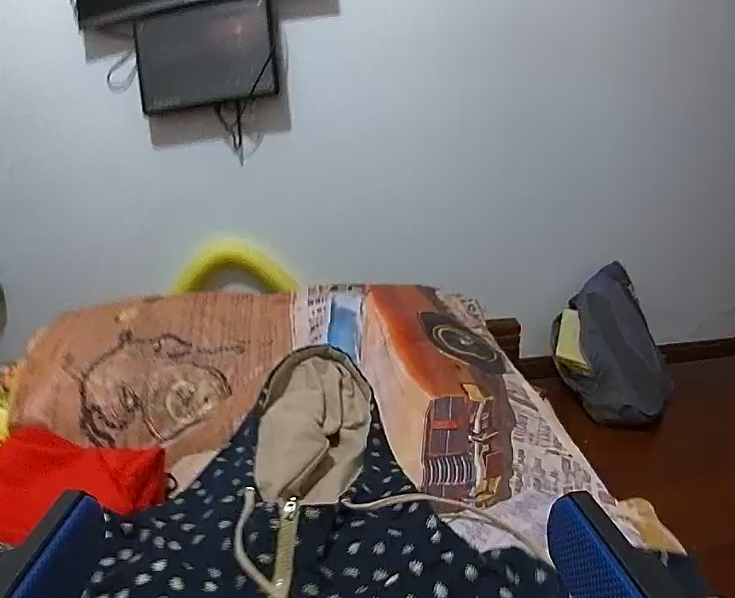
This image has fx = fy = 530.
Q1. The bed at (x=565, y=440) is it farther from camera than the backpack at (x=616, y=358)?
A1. no

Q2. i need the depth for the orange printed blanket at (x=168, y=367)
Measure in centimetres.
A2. approx. 68.6 centimetres

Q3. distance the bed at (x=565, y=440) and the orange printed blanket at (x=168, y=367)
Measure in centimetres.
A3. approx. 53.8 centimetres

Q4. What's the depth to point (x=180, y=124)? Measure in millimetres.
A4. approx. 1330 millimetres

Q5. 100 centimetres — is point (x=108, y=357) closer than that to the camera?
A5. yes

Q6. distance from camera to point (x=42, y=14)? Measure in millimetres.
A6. approx. 1164 millimetres

